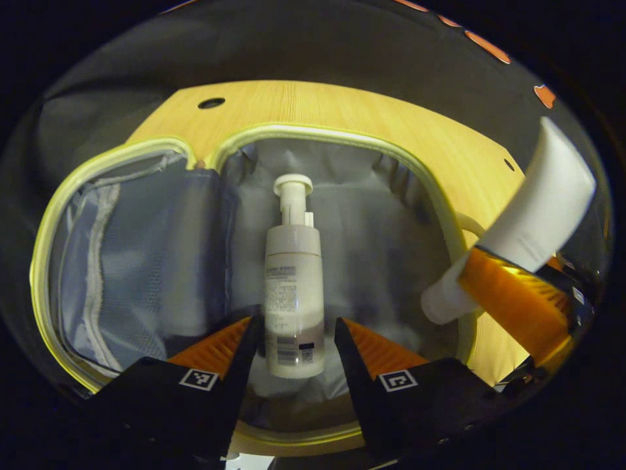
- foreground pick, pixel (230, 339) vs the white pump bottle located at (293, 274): Pixel (230, 339).
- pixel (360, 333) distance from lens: 121 mm.
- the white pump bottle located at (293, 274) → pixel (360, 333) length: 67 mm.
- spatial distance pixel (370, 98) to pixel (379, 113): 79 mm.
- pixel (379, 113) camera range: 382 mm.
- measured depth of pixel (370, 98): 402 mm.
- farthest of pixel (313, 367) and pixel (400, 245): Pixel (400, 245).
